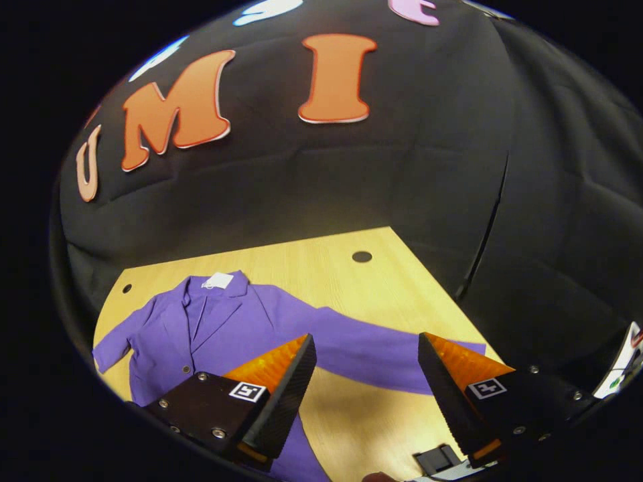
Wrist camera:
Give the depth of the white tag located at <218, 280> relative to the camera. [centimeters]
=> about 50.4 centimetres
Where along the depth axis is the purple button-front garment located at <220, 328>, counting from the camera? [centimeters]
=> about 36.9 centimetres
How far back from the lens is the wooden table located at <335, 261>? [centimeters]
=> about 55.5 centimetres
Does point <321, 109> appear deeper in the image than point <412, 402>? Return a boolean.
=> true
Now find how far the purple button-front garment located at <220, 328> is from the white tag located at <218, 280>. [centimeters]
=> about 16.9 centimetres
Let me know the depth of point <374, 337>. [centimeters]
=> about 33.1 centimetres
